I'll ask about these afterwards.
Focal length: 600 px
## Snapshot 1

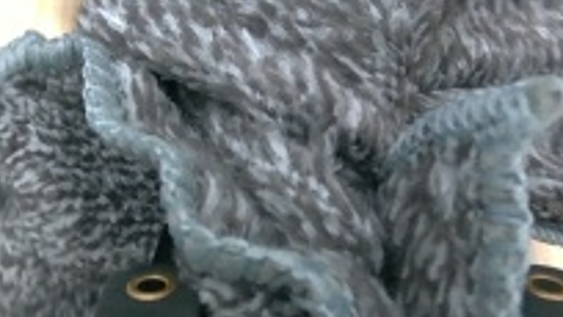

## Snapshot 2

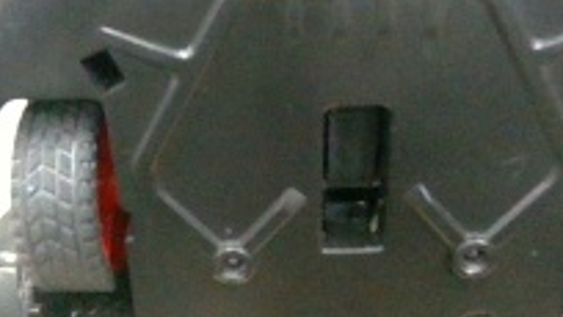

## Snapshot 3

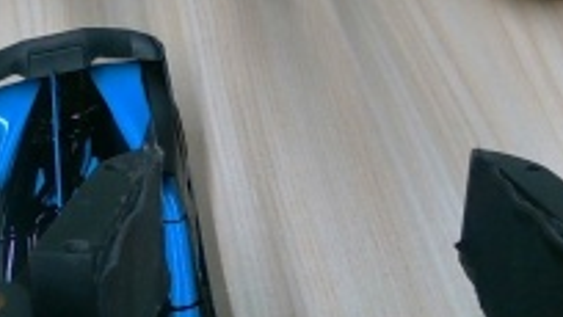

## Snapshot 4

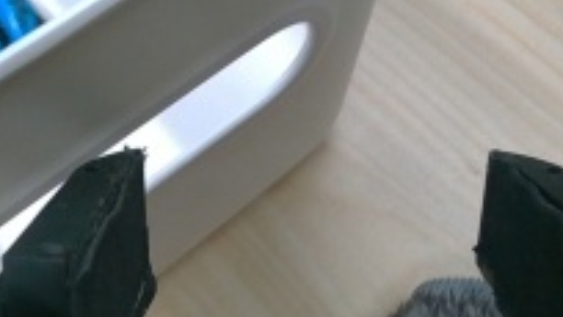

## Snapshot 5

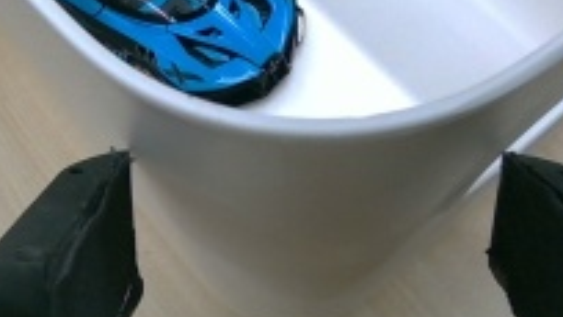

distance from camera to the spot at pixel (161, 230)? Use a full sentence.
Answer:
The spot at pixel (161, 230) is at a depth of 21.1cm.
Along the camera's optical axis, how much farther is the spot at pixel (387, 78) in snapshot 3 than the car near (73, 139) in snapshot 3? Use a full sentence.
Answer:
The range offset of the spot at pixel (387, 78) in snapshot 3 beyond the car near (73, 139) in snapshot 3 is 4.2cm.
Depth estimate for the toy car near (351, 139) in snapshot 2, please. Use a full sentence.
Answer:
The picture puts the toy car near (351, 139) in snapshot 2 at a depth of 5.7cm.
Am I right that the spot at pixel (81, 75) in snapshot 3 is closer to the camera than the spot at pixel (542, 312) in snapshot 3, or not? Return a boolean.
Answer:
false
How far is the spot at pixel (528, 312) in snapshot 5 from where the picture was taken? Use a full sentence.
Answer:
The spot at pixel (528, 312) in snapshot 5 lies at roughly 9.1cm from the camera.
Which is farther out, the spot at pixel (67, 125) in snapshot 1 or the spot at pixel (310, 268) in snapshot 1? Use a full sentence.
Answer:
Out of the spot at pixel (67, 125) in snapshot 1 and the spot at pixel (310, 268) in snapshot 1, the one further from the camera is the spot at pixel (67, 125) in snapshot 1.
